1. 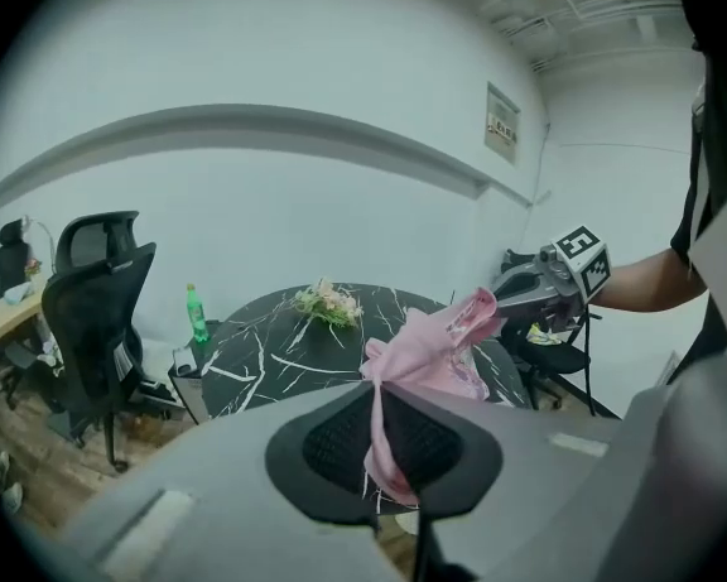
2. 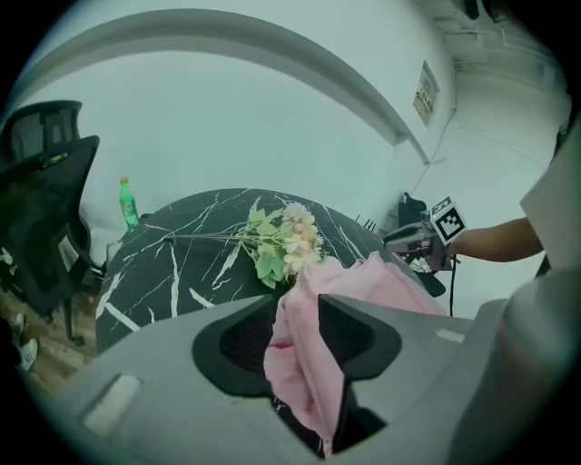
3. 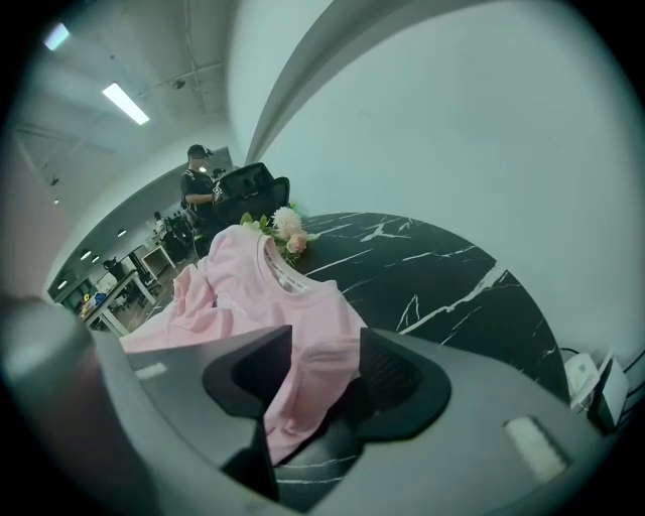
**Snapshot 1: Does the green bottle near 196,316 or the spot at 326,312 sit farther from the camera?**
The green bottle near 196,316.

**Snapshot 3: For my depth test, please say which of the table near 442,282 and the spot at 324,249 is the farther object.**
The spot at 324,249.

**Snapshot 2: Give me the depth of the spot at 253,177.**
0.765 m.

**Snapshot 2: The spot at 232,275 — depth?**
0.200 m.

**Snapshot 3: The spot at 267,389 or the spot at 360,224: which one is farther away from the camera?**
The spot at 360,224.

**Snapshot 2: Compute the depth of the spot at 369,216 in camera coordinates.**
1.376 m.

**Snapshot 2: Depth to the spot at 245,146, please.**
0.650 m.

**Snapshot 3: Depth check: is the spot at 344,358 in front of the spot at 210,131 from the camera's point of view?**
Yes.

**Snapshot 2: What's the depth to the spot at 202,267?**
0.190 m.

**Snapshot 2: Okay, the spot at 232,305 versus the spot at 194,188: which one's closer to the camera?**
The spot at 232,305.

